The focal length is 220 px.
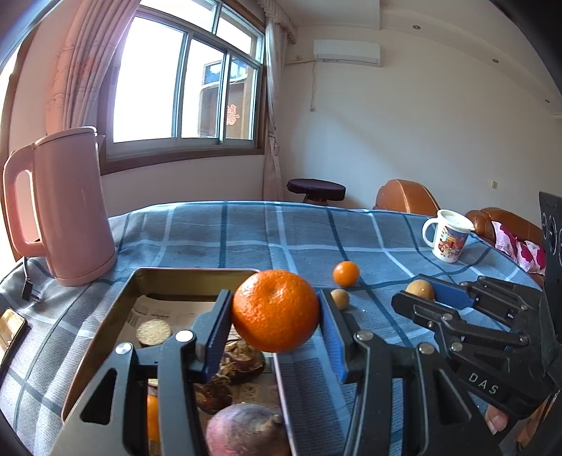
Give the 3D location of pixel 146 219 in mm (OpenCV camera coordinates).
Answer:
(-244, -40, 356)

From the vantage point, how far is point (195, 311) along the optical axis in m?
0.22

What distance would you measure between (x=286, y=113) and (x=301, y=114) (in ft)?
0.61

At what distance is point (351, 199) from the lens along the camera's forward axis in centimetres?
238.9

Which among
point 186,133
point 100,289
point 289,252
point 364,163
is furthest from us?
point 364,163

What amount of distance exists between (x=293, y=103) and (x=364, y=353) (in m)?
2.71

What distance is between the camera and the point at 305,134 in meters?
2.30

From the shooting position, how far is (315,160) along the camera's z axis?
7.792 ft

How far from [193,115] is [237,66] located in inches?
32.57

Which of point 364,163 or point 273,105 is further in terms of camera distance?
point 364,163

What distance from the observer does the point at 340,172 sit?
2.32 m

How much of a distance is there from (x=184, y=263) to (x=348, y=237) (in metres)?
0.30

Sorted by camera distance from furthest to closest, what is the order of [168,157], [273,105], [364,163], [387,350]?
[364,163] > [273,105] > [168,157] > [387,350]

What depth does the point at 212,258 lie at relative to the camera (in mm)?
322

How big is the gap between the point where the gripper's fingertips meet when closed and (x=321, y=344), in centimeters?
10.2

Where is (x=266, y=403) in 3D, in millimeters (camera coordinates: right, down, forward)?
(-6, 128, 132)

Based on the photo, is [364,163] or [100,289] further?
[364,163]

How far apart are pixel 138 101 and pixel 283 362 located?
140.2 cm

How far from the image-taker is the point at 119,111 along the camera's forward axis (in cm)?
77.8

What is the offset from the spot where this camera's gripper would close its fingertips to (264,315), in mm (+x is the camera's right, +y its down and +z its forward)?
(-4, 0, -35)

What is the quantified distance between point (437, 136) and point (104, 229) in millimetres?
2803

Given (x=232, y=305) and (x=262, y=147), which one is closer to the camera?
(x=232, y=305)

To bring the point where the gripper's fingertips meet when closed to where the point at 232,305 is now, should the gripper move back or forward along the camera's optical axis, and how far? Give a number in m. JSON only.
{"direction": "back", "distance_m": 0.022}

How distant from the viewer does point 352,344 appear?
72mm

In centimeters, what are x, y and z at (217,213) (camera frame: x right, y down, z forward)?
(-10.7, -5.0, 38.9)

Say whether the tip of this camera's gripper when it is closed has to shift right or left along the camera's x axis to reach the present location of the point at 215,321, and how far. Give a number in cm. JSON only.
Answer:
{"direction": "left", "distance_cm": 2.6}

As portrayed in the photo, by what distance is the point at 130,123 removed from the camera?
2.899 feet
